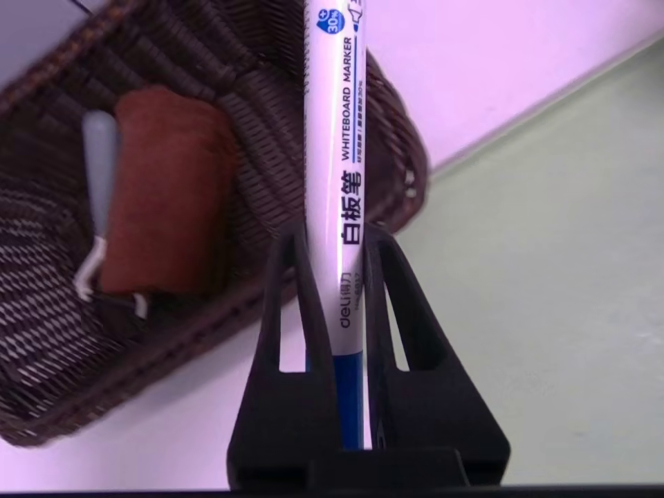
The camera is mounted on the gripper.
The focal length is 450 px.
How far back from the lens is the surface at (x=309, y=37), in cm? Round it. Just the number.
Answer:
11
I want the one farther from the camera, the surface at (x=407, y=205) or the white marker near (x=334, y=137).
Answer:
surface at (x=407, y=205)
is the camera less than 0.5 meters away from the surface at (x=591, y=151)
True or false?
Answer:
True
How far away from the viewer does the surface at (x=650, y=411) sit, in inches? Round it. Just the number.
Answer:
11
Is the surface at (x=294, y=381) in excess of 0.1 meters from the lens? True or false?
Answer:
False
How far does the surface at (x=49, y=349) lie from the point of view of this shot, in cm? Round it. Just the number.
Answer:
30
